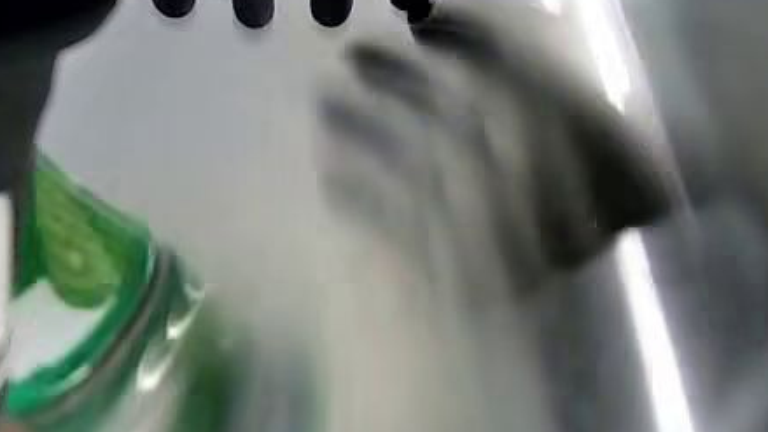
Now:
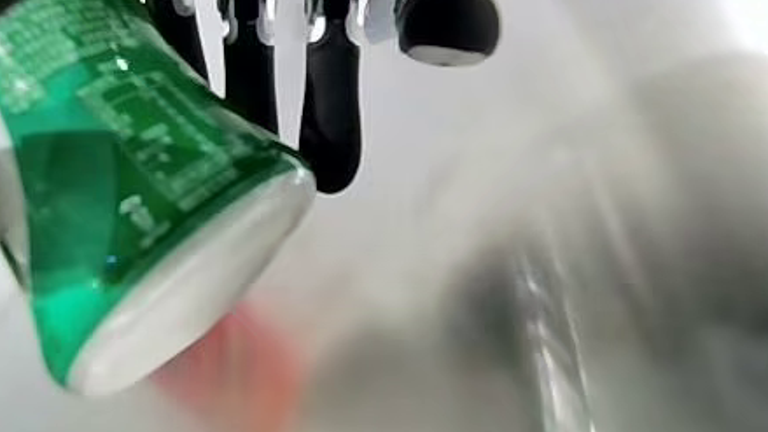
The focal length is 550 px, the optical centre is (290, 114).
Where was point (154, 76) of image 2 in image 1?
moved
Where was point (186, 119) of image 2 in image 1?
moved
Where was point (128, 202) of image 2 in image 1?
moved
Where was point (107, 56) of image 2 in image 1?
moved
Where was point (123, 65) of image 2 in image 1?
moved
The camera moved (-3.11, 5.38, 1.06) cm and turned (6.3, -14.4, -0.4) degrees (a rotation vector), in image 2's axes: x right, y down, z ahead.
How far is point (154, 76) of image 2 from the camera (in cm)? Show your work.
Match in image 1: it moved, so can't triangulate
Depth by eye ≈ 11.4 cm
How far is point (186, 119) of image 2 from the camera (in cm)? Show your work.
Match in image 1: it moved, so can't triangulate
Depth by eye ≈ 10.9 cm
